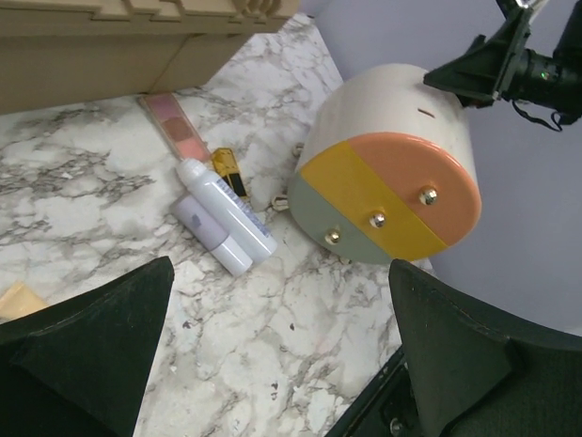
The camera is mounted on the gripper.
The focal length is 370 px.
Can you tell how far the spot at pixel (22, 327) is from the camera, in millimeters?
Roughly 81 mm from the viewpoint.
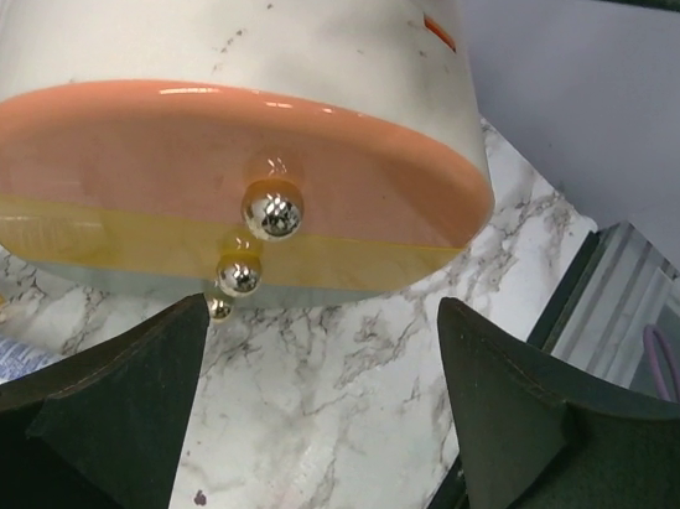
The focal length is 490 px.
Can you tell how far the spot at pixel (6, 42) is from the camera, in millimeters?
Roughly 153 mm from the viewpoint.
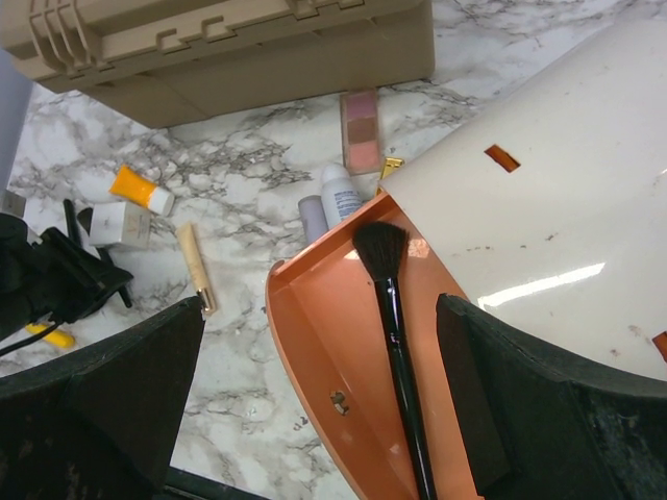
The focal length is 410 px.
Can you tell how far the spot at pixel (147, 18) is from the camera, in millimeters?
Roughly 368 mm from the viewpoint.
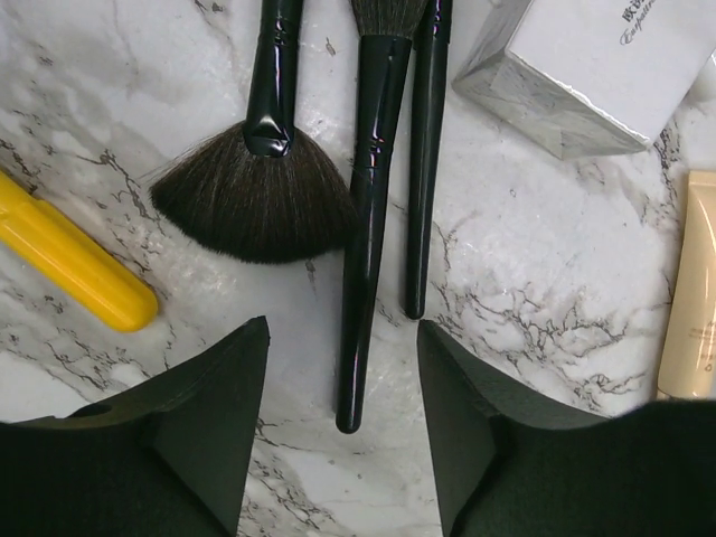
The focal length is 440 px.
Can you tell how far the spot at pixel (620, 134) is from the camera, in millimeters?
Roughly 133 mm from the viewpoint.
